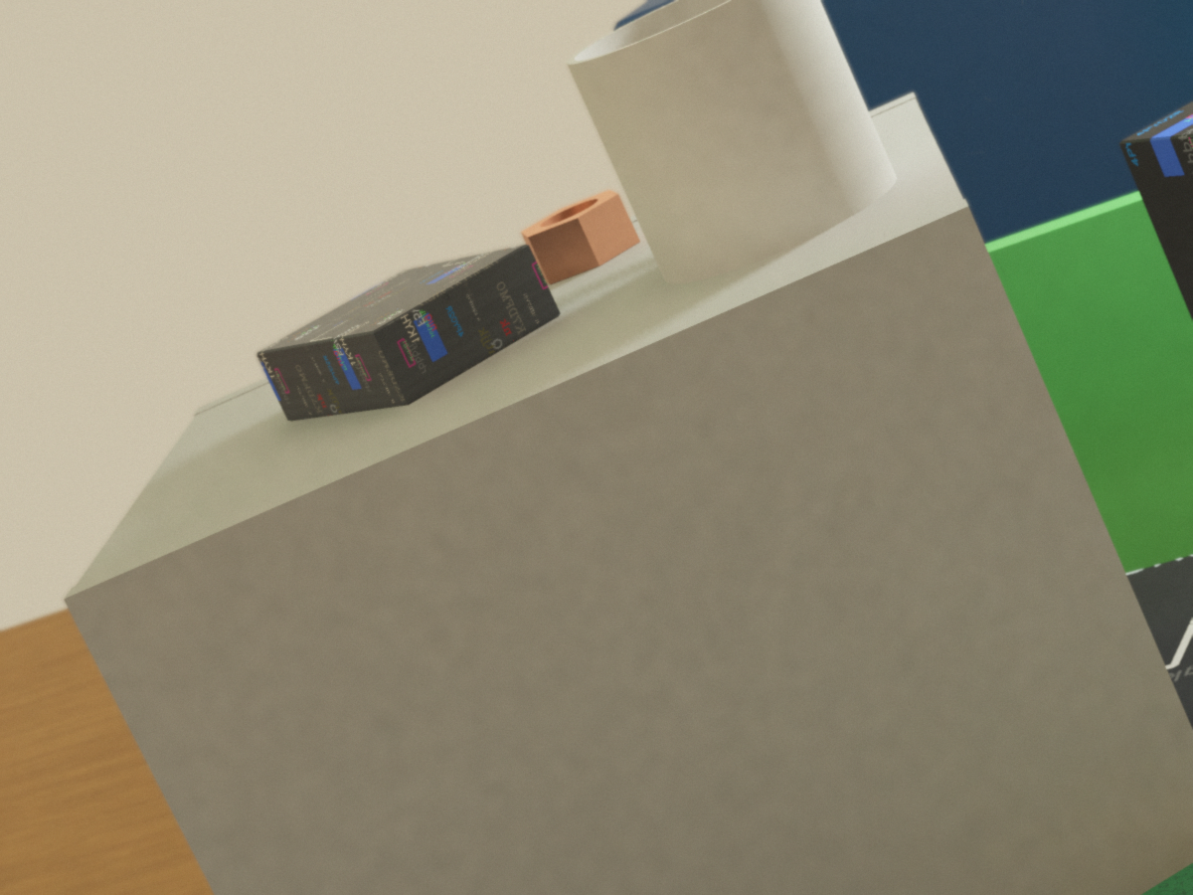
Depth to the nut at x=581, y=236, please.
It's 1148 mm away.
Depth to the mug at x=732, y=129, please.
It's 1009 mm away.
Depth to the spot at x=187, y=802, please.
It's 1008 mm away.
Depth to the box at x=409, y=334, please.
It's 1053 mm away.
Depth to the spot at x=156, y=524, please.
It's 1048 mm away.
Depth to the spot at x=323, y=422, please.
It's 1095 mm away.
